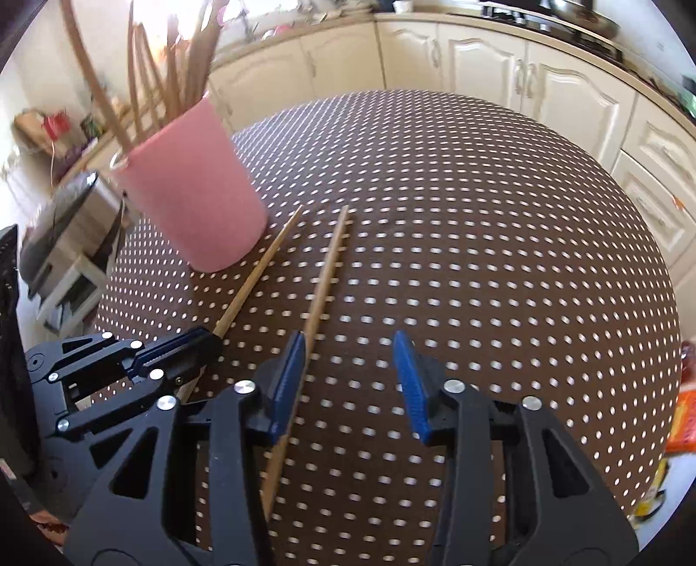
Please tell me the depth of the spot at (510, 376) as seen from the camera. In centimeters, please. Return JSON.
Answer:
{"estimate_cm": 11.3}
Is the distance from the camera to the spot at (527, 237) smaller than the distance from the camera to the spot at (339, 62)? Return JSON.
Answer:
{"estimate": true}
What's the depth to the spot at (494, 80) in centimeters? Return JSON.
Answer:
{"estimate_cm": 72.9}
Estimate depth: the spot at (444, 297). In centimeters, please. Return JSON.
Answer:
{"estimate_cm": 14.5}
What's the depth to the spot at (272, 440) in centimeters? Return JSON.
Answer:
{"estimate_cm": 6.5}
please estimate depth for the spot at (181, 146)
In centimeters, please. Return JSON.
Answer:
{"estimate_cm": 11.0}
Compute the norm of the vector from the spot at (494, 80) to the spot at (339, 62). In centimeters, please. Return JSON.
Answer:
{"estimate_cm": 72.9}
